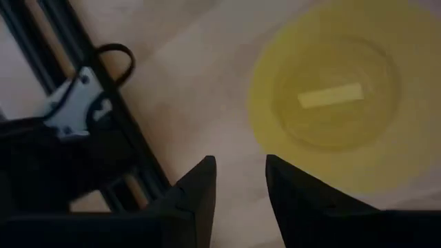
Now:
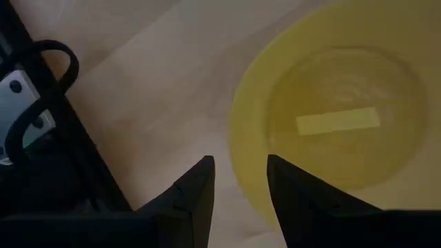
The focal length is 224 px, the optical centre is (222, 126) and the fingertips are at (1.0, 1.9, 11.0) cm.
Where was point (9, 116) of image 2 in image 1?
[80, 102]
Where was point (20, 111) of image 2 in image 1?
[89, 98]
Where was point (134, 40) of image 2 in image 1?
[172, 41]
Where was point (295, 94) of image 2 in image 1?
[297, 76]
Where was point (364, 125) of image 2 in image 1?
[352, 98]
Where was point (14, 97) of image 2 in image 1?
[84, 87]
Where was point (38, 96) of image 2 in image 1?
[101, 87]
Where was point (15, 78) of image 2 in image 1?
[85, 74]
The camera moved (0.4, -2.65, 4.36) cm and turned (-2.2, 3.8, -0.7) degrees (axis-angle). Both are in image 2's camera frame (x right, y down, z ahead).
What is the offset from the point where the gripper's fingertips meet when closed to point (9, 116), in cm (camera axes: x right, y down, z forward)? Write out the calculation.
In image 1: (80, 102)
Lens distortion: small
With the camera's turn undone = (80, 102) rotated by (2.2, -3.8, 0.7) degrees = (58, 90)
Disparity in x = 58 − 9 = 49 px
Pixels from centre = 58 − 222 = -164 px
Depth = (focal length × move right − pixels from centre × move ahead) / disparity = (224 × 0.4 − (-164) × 4.36) / 49 = (89.6 − (-715.04)) / 49 = 804.64 / 49 = 16.4 cm
Right of the camera ≈ -15.8 cm
Down from the camera ≈ -0.8 cm
From the fingertips = (right, down, depth) − fingertips = (-15.8, -0.8, 16.4) − (1.0, 1.9, 11.0) = (-16.8, -2.7, 5.4) cm
Between the fingers? no
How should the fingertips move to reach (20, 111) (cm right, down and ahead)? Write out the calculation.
In image 1: (89, 98)
Lens distortion: small
With the camera's turn undone = (89, 98) rotated by (2.2, -3.8, 0.7) degrees = (68, 86)
Disparity in x = 68 − 20 = 48 px
Pixels from centre = 68 − 222 = -154 px
Depth = (focal length × move right − pixels from centre × move ahead) / disparity = (224 × 0.4 − (-154) × 4.36) / 48 = (89.6 − (-671.44)) / 48 = 761.04 / 48 = 15.9 cm
Right of the camera ≈ -14.6 cm
Down from the camera ≈ -1.0 cm
From the fingertips = (right, down, depth) − fingertips = (-14.6, -1.0, 15.9) − (1.0, 1.9, 11.0) = (-15.6, -2.9, 4.9) cm
Between the fingers? no
